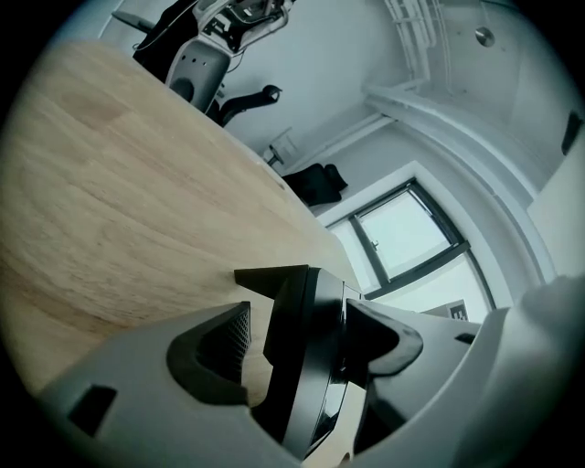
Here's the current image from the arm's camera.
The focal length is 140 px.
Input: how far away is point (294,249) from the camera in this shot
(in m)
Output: 0.29 m.
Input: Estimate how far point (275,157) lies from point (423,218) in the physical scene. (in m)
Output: 1.59 m.
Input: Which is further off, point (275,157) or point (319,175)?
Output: Point (319,175).
